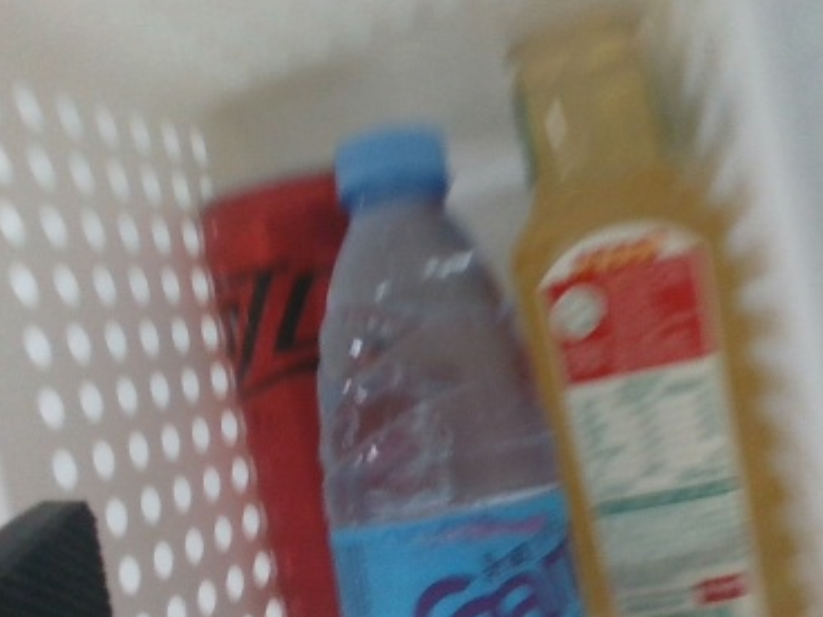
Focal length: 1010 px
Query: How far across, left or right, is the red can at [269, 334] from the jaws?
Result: left by 6.1 centimeters
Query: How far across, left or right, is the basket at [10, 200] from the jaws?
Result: left by 11.3 centimeters
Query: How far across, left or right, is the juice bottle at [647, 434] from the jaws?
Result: right by 4.4 centimeters
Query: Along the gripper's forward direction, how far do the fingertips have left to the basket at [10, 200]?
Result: 14.3 centimeters
